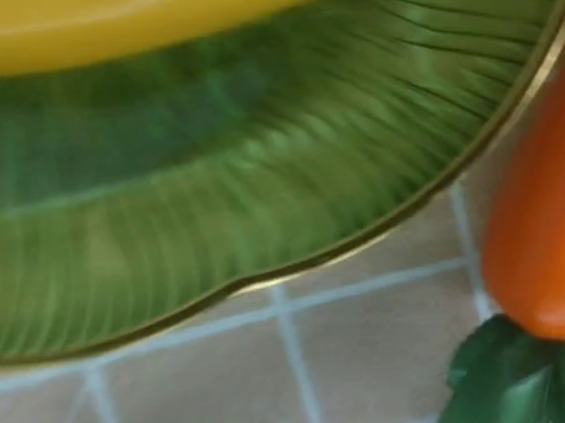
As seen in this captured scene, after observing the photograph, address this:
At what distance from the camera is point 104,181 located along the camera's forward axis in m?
0.21

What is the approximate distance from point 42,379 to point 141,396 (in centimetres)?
2.5

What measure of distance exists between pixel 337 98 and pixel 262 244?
0.04m

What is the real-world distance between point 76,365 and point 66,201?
44 millimetres

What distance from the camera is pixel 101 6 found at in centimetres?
16.1

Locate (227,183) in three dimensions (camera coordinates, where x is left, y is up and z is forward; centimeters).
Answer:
(1.2, 0.6, 20.2)

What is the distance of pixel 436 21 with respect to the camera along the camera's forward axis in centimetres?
18.4

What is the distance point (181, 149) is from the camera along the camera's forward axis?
8.06 inches

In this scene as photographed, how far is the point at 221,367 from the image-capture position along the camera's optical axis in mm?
222

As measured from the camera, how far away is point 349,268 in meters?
0.21

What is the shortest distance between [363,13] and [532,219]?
5.8 centimetres

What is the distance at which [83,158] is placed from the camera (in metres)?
0.21

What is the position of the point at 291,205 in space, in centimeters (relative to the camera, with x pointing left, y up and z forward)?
(-0.2, 0.1, 19.4)

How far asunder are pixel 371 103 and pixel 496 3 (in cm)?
3.4

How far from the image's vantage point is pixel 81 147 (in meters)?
0.21

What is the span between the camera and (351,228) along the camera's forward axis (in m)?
0.18

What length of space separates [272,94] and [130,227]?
45mm

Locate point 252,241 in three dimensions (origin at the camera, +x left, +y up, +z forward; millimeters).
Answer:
(7, -7, 196)
